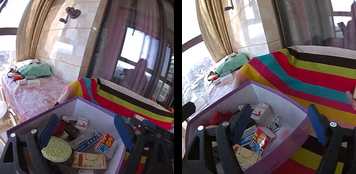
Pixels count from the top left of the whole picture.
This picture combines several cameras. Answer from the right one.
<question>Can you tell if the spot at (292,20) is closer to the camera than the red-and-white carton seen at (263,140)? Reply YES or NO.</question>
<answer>NO.</answer>
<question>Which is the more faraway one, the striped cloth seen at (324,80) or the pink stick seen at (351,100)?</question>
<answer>The striped cloth.</answer>
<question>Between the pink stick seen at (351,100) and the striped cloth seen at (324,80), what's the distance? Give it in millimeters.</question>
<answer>156 millimeters.</answer>
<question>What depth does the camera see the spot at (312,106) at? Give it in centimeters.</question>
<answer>10.0 centimeters.</answer>
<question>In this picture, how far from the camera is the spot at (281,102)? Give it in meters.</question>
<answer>0.238 meters.</answer>
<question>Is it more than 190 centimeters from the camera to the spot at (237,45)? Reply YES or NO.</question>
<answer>NO.</answer>
